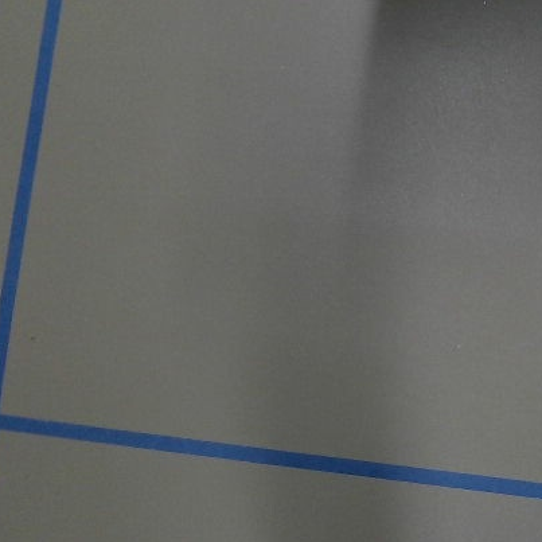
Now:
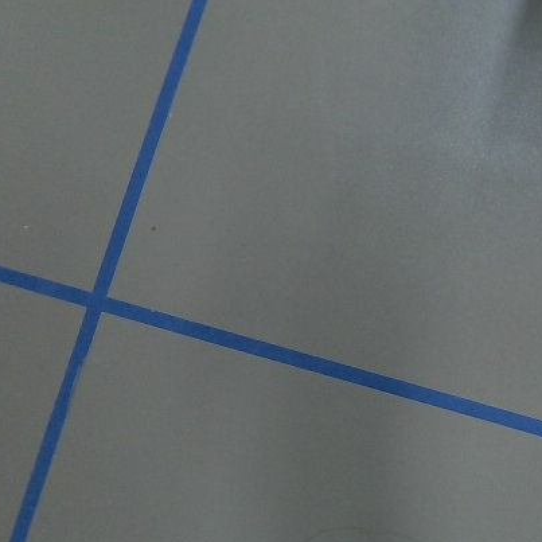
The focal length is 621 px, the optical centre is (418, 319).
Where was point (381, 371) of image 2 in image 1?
[283, 447]
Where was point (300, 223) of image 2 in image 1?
[178, 310]
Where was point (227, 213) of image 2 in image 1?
[104, 311]
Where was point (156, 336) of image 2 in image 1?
[54, 446]
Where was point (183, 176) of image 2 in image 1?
[53, 280]
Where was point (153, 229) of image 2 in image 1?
[33, 339]
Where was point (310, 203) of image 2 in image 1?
[185, 288]
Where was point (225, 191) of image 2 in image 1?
[98, 289]
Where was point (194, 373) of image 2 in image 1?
[98, 477]
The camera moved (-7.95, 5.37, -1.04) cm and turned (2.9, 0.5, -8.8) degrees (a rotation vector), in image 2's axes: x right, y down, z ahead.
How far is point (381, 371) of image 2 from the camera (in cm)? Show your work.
Same point in image 1: (283, 447)
Lens distortion: small
Without the rotation = (283, 447) rotated by (-2.9, -0.5, 8.8) degrees = (255, 457)
Shift in x = 255 - 381 = -126 px
Pixels from centre = 255 - 418 = -163 px
Depth = (focal length × move right - pixels from centre × move ahead) / shift = (621 × (-7.95) - (-163) × (-1.04)) / (-126) = (-4936.95 - 169.52) / (-126) = -5106.47 / (-126) = 40.5 cm
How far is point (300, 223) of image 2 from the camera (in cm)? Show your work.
Same point in image 1: (178, 310)
Lens distortion: small
Without the rotation = (178, 310) rotated by (-2.9, -0.5, 8.8) degrees = (174, 304)
Shift in x = 174 - 300 = -126 px
Pixels from centre = 174 - 418 = -244 px
Depth = (focal length × move right - pixels from centre × move ahead) / shift = (621 × (-7.95) - (-244) × (-1.04)) / (-126) = (-4936.95 - 253.76) / (-126) = -5190.71 / (-126) = 41.2 cm
